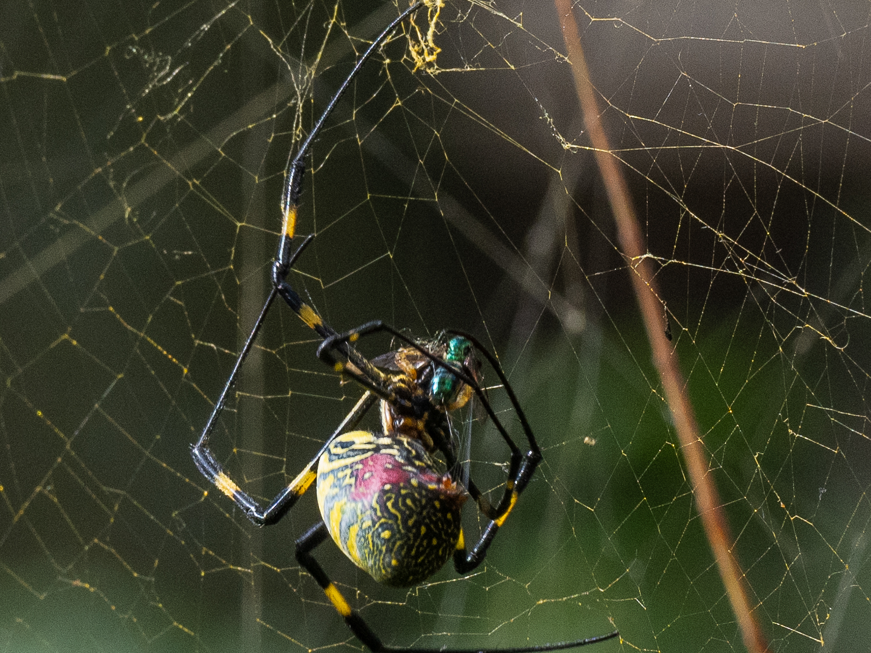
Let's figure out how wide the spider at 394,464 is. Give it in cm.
4.0 centimeters

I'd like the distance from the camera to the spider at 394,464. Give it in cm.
17.0 centimeters

